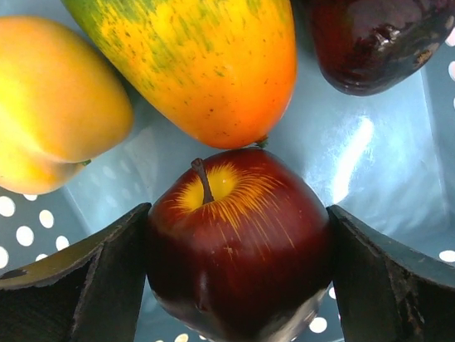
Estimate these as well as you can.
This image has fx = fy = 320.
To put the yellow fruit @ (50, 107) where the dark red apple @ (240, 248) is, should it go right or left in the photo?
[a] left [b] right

b

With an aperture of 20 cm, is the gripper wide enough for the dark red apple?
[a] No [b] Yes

b

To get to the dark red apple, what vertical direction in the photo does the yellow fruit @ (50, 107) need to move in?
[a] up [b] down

b

